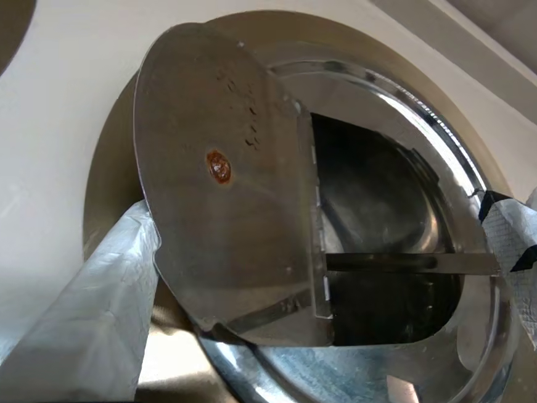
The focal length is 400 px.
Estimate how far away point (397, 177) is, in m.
0.242
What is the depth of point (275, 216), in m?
0.165
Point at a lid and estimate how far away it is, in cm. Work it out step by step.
Pixel: (223, 127)
Opposite edges: (212, 30), (243, 339)
Size in pixels = √((243 - 212)² + (339 - 30)²) = 311 px
True size ≈ 12.6 cm
Depth = focal length × true size / size in pixels = 400 × 12.6 / 311 = 16.2 cm
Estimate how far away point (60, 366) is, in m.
0.062
